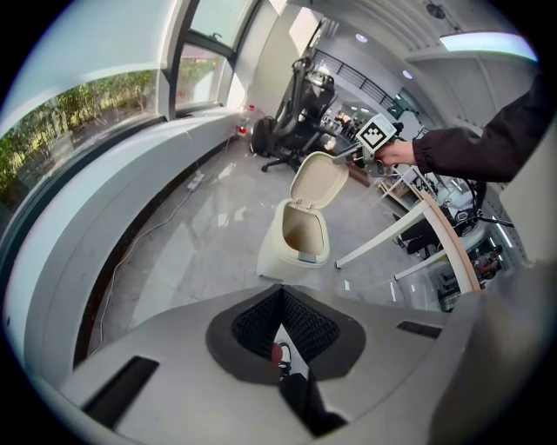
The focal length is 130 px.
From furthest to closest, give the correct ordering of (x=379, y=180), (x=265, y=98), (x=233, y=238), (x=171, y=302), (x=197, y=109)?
(x=379, y=180) > (x=265, y=98) > (x=197, y=109) > (x=233, y=238) > (x=171, y=302)

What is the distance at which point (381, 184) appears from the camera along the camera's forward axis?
2674 millimetres

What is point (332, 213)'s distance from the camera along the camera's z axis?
4.297 ft

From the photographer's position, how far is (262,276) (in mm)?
692

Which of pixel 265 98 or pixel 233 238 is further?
pixel 265 98

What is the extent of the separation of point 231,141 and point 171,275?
1.55 m

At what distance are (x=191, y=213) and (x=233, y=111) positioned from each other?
50.01 inches

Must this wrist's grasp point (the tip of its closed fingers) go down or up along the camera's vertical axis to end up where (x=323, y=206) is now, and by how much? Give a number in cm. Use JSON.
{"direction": "up", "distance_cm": 11.3}

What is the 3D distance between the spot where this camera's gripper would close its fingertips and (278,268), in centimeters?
39.8

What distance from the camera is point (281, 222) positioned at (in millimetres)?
458

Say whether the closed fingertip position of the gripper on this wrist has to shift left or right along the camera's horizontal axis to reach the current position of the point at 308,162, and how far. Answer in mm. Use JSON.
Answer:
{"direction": "right", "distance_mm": 98}

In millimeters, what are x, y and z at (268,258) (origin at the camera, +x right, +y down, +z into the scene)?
(-40, 149, 490)

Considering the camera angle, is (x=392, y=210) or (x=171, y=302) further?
(x=392, y=210)

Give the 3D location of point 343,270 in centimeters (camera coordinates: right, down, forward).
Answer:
(49.7, 39.3, 91.5)

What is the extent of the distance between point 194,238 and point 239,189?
52.5 cm

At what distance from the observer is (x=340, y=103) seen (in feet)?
13.33

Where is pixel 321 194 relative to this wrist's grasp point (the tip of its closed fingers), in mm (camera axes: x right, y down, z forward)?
(172, -162, 423)

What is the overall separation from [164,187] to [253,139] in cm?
105.7

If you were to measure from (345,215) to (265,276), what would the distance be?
1156mm

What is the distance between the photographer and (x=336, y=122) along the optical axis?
450.1cm

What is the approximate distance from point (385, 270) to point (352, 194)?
3.872ft

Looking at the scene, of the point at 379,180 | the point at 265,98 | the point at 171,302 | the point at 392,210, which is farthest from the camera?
the point at 379,180

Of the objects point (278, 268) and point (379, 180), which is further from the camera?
point (379, 180)

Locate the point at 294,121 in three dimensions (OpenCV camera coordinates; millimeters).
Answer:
(131, -820, 933)

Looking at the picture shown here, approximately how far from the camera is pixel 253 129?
1.27 meters

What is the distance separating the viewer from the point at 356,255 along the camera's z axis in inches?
30.07

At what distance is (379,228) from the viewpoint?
5.056ft
